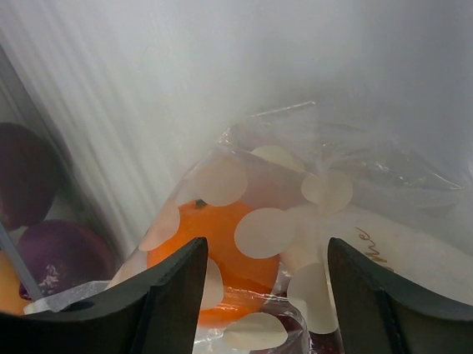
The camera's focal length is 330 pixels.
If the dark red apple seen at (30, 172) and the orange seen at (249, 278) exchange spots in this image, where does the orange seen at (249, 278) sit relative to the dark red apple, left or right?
left
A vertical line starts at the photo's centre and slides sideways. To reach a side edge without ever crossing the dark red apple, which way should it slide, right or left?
right
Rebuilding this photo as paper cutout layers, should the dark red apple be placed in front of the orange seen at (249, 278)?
no
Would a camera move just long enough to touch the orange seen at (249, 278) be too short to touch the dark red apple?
yes
